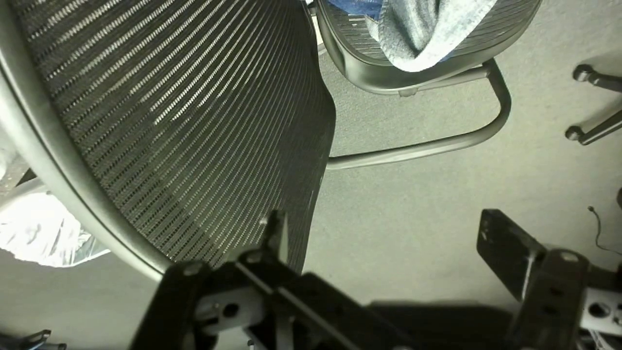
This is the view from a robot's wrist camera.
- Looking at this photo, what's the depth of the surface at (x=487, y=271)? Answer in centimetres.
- 264.6 cm
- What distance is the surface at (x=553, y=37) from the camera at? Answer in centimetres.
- 129.7 cm
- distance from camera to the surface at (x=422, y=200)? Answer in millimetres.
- 1943 mm
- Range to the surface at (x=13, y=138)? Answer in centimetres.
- 19.1 cm
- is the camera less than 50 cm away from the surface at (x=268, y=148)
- yep
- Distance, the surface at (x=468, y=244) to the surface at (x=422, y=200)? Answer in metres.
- 0.661 m
